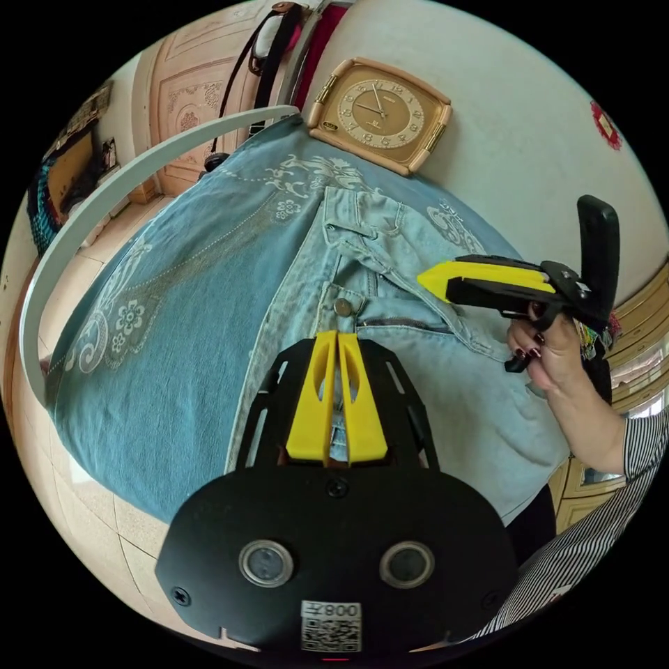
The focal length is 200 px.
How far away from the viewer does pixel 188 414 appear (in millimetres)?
162

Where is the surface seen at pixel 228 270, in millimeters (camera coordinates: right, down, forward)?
(-147, -94, 233)

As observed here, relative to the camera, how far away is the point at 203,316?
204mm

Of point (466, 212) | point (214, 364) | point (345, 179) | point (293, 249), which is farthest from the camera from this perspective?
point (466, 212)

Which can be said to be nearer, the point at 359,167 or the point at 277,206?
the point at 277,206

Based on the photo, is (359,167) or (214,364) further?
(359,167)

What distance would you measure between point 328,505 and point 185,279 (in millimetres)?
287

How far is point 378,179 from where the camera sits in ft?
1.584

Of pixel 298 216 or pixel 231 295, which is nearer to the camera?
pixel 231 295

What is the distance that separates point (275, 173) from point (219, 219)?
20.9 centimetres

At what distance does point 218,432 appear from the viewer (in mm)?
168

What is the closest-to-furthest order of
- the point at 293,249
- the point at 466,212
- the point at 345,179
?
1. the point at 293,249
2. the point at 345,179
3. the point at 466,212

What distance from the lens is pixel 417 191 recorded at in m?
0.548

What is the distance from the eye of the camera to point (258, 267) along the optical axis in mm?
251

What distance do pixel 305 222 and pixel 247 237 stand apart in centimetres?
10.8

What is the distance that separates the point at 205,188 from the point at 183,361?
0.348 metres

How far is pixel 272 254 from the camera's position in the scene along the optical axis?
0.265 m

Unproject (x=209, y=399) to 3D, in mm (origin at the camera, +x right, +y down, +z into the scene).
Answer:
(-135, 63, 176)

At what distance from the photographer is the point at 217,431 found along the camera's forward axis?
0.552 feet

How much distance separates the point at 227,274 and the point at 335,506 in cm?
27.5

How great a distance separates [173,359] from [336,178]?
539 mm

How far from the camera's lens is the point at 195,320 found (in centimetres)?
19.8

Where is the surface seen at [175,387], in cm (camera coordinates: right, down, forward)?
(-17.5, 5.1, 16.6)
